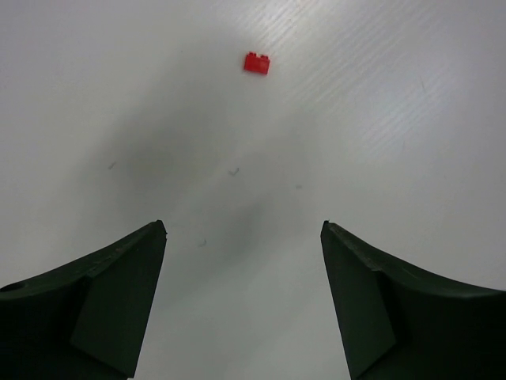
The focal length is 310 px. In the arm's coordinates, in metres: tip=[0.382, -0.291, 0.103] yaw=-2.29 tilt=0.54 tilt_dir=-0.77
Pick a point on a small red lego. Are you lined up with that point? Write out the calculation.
Small red lego: pixel (255, 63)
Where the gripper would land: (242, 177)
Offset right in the image ≈ 0.010 m
Offset up in the image ≈ 0.078 m
Image right, in the arm's axes = (cos(yaw), sin(yaw)) = (cos(-2.29), sin(-2.29)) = (-0.659, -0.752)
Image up, in the arm's axes = (-sin(yaw), cos(yaw)) = (0.752, -0.659)
Move = offset right × image right + offset up × image up = 0.010 × (-0.659, -0.752) + 0.078 × (0.752, -0.659) = (0.052, -0.059) m
Target = tip + move = (0.382, -0.291) + (0.052, -0.059) = (0.434, -0.350) m
Distance to move = √(0.052² + (-0.059)²) = 0.079 m
Lined up (within 0.02 m)? 0.079 ≥ 0.02, so no
